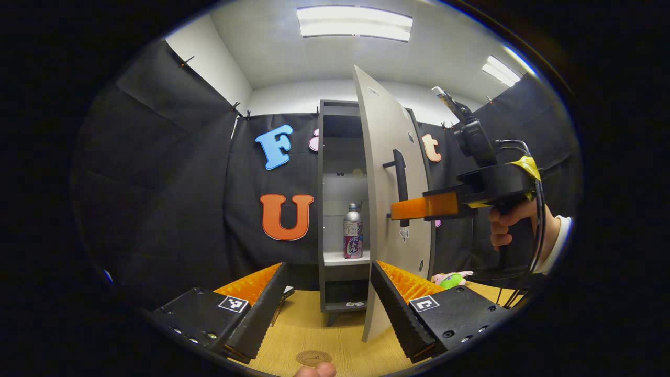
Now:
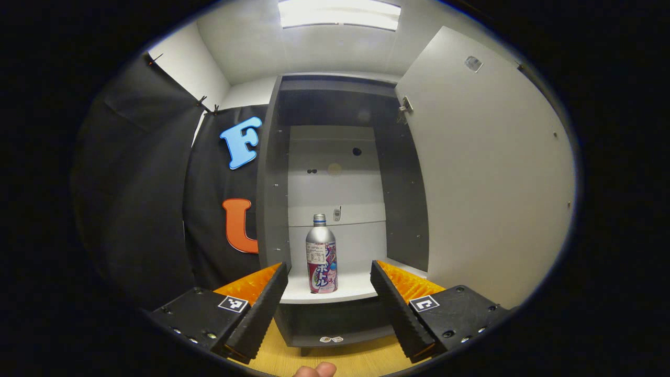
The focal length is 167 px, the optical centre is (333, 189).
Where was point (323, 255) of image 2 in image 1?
[356, 229]
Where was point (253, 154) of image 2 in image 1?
[287, 157]
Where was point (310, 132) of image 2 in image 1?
[339, 143]
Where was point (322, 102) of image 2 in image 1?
[352, 123]
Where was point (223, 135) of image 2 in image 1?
[258, 139]
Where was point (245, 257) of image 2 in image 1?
[279, 244]
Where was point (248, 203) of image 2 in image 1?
[283, 198]
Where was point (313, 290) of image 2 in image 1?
[346, 256]
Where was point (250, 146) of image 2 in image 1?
[283, 150]
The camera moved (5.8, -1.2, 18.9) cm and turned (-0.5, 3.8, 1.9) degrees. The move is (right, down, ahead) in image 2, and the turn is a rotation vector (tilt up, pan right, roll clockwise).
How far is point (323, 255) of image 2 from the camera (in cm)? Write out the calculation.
In image 1: (356, 229)
Lens distortion: too large to triangulate
Estimated depth ≈ 30.0 cm
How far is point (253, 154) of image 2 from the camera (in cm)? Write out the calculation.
In image 1: (287, 157)
Lens distortion: too large to triangulate
Estimated depth ≈ 78.7 cm
